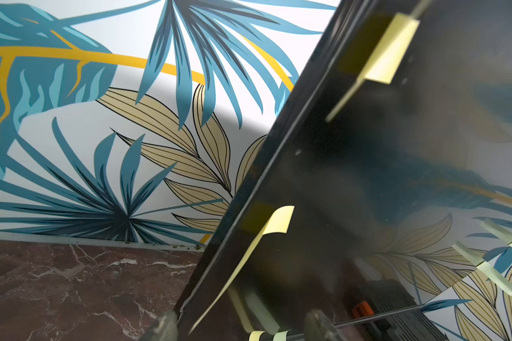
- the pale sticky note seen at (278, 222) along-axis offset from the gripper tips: 1.7 in
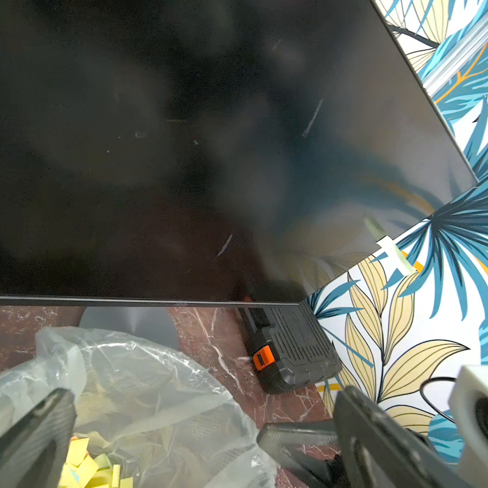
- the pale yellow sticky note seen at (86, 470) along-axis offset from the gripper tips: 4.4 in
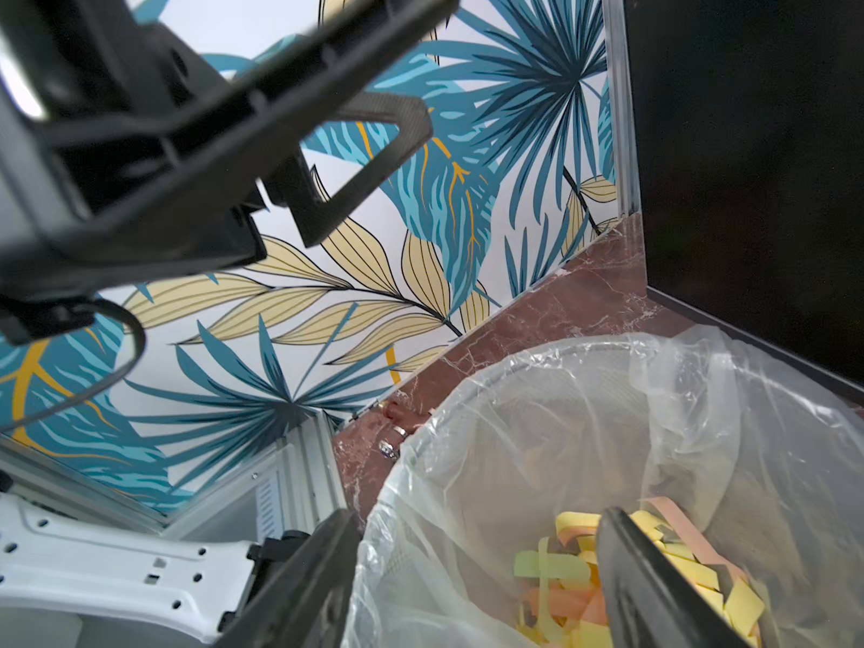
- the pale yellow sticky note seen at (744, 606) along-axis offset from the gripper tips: 3.4 in
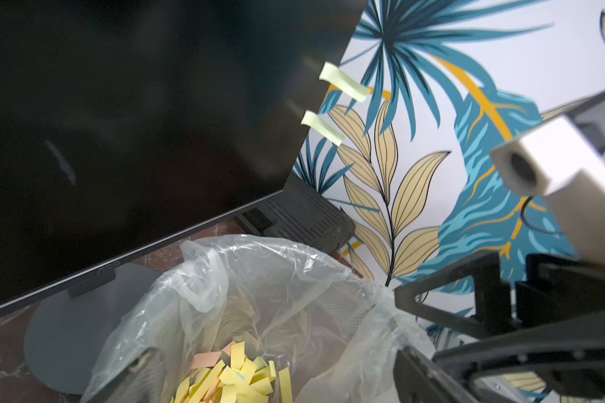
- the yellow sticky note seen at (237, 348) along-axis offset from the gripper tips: 6.5 in
